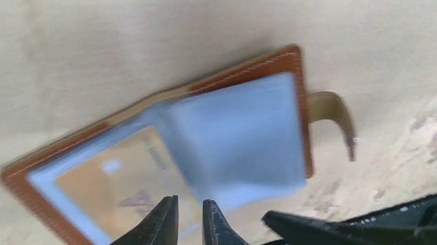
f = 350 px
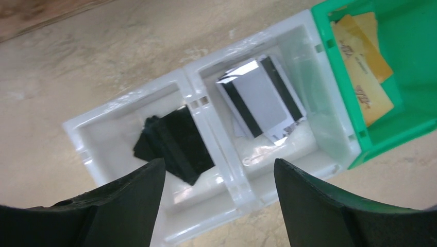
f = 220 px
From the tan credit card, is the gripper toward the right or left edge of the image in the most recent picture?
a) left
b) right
a)
